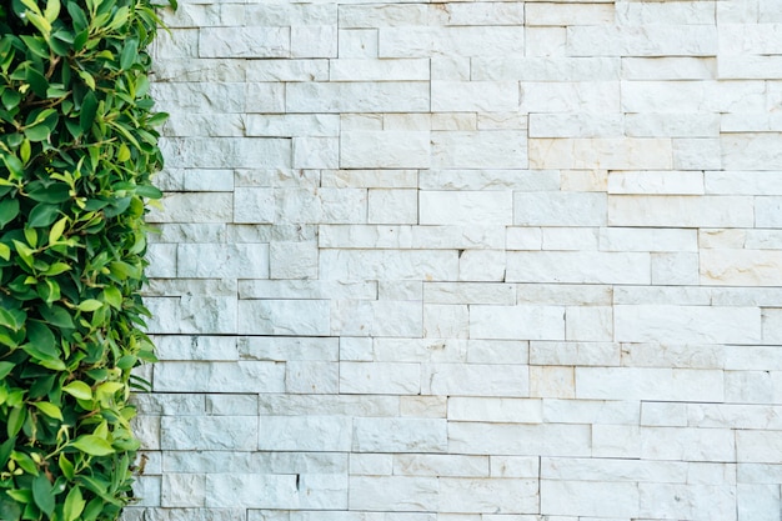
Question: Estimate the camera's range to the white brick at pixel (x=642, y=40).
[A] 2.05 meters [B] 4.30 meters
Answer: A

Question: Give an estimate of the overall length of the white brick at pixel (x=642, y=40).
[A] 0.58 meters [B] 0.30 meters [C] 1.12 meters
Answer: B

